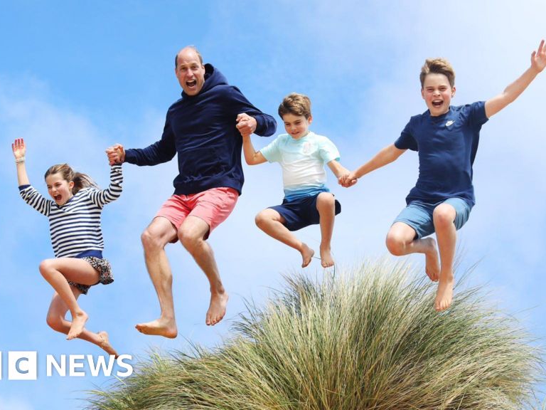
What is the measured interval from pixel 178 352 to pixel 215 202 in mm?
1467

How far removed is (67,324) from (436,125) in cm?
382

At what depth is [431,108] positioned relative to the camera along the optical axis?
22.1 ft

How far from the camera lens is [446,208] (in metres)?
6.34

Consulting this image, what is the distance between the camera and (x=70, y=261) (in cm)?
743

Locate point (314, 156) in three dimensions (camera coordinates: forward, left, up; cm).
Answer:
(753, -38, 44)

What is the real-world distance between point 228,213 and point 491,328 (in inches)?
97.7

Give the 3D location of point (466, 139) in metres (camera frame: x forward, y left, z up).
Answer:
(6.63, -1.55, 0.53)

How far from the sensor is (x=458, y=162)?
21.6 ft

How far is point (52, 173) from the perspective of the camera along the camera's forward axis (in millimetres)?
7852

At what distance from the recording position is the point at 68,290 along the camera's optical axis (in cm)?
740

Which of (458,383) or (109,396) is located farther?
(109,396)

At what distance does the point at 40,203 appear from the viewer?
7849mm

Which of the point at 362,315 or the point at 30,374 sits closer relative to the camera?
the point at 362,315

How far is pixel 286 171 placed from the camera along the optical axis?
7.62 metres

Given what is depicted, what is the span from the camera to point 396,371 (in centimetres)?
637

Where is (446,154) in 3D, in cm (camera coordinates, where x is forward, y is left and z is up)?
(660, -138, 40)

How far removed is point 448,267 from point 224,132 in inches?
90.7

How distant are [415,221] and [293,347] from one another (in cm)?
138

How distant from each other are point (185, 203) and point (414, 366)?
244 cm

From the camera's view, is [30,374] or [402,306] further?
[30,374]
